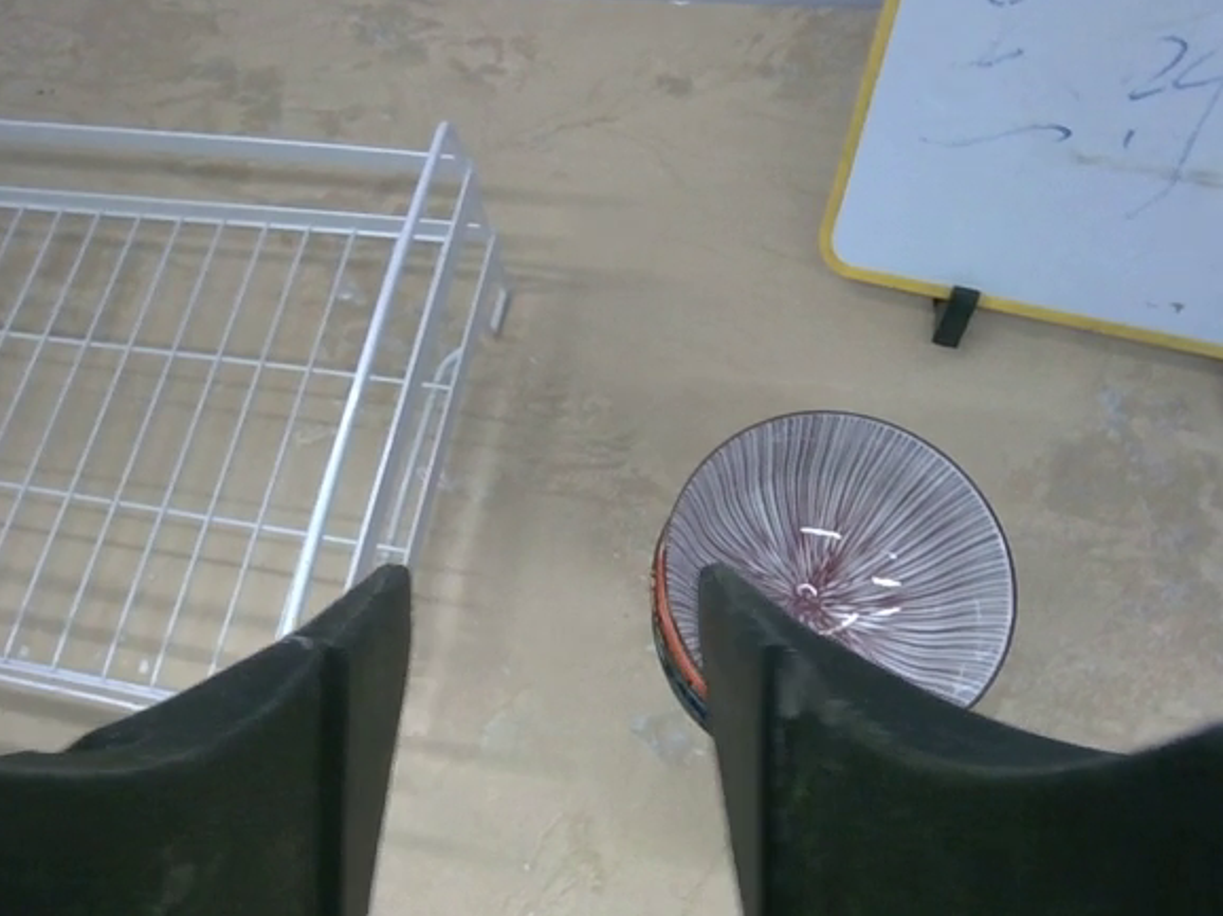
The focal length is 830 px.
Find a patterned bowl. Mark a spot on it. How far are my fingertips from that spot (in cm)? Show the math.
Where the fingertips would meet: at (553, 581), depth ≈ 15.0 cm
Patterned bowl: at (838, 513), depth ≈ 30.4 cm
Forward = object depth − fingertip depth = 30.4 − 15.0 = 15.4 cm
Right of the fingertips ≈ 10.3 cm
Down from the fingertips ≈ -0.9 cm
Straight-line distance = √(forward² + right² + down²) = √(15.4² + 10.3² + (-0.9)²) = 18.5 cm
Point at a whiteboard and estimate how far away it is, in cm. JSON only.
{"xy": [1033, 163], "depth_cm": 37.4}
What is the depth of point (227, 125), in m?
0.544
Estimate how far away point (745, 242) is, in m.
0.470
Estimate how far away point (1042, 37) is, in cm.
34.9
